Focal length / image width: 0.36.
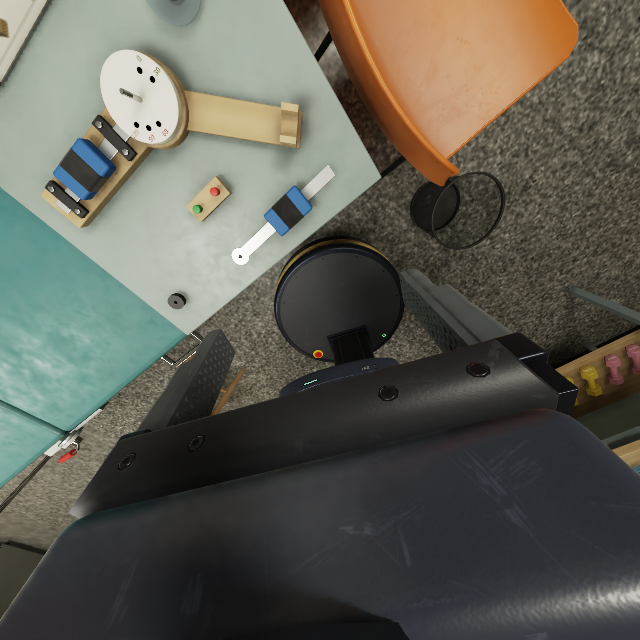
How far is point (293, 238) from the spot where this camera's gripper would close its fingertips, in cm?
32.7

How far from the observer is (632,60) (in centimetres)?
94.5

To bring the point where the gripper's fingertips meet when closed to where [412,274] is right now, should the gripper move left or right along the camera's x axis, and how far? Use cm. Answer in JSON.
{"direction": "right", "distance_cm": 5.5}

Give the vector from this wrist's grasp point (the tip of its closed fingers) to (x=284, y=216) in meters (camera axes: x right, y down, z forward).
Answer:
(-0.052, -0.163, 0.251)

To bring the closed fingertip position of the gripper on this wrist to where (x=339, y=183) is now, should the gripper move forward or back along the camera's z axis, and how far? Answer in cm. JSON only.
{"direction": "forward", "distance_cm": 25.3}

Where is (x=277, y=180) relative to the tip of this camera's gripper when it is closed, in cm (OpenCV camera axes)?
(-6.2, -21.8, 24.7)

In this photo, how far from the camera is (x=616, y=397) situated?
1339 mm

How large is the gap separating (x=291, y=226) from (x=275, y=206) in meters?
0.038

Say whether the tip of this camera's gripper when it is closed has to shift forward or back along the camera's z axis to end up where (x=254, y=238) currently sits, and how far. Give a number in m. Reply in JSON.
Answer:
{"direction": "forward", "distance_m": 0.285}

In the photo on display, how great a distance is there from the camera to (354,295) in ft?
3.553

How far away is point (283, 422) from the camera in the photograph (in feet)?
0.204

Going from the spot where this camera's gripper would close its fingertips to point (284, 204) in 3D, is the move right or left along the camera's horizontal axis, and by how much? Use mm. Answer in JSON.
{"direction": "left", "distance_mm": 50}

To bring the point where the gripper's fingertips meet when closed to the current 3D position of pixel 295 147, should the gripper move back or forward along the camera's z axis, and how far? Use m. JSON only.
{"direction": "forward", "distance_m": 0.220}

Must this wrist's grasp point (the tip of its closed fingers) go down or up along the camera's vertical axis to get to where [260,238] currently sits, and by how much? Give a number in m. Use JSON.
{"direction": "up", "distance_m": 0.139}

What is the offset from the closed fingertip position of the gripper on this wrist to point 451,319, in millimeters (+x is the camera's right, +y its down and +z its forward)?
(55, 3, -60)

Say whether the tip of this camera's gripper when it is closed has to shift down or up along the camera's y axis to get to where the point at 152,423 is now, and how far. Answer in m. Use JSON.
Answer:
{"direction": "down", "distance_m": 0.043}

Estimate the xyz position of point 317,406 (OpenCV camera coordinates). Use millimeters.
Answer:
(-1, 22, 63)

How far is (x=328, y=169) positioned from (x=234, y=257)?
0.707 feet

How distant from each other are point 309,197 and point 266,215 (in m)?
0.076

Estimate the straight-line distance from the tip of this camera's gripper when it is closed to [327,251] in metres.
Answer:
0.872
